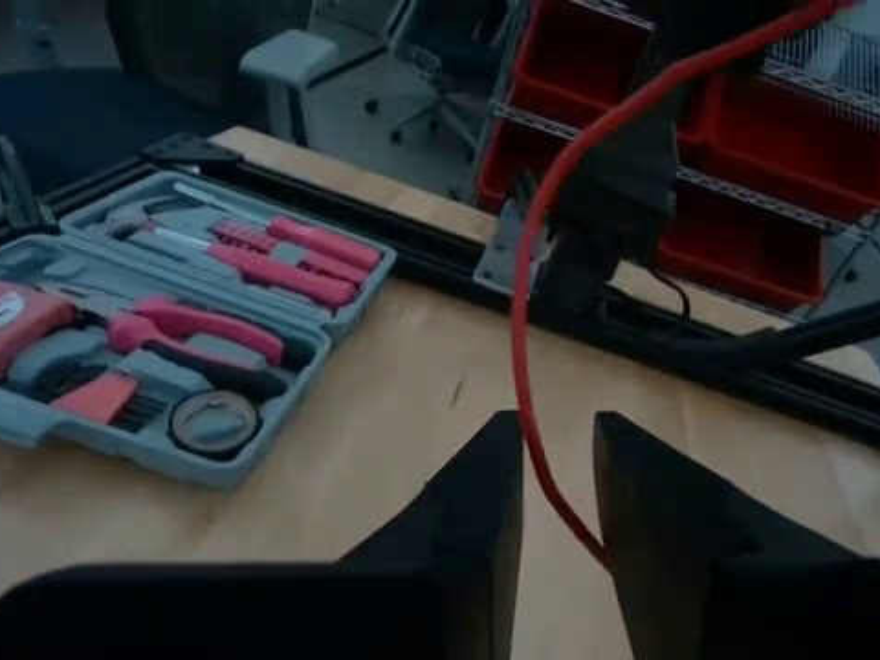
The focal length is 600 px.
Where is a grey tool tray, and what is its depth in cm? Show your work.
Location: (87, 222)
Endpoints: (111, 194), (372, 296)
Apparent span = √((372 - 111)² + (296 - 194)²) = 280 px
Actual span ≈ 20.4 cm
Depth = focal length · actual span / apparent span = 600 · 20.4 / 280 = 43.7 cm
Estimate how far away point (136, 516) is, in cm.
27.7
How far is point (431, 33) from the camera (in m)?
2.781
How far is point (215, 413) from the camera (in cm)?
31.3
